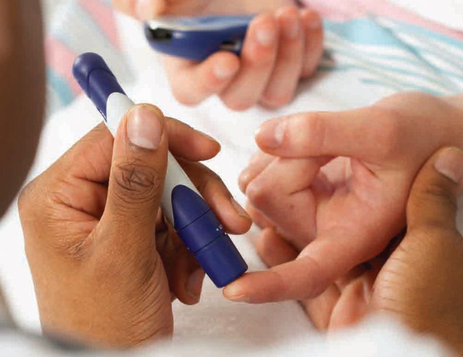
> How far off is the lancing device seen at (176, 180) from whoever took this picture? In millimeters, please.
398 mm
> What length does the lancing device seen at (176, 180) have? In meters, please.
0.105 m
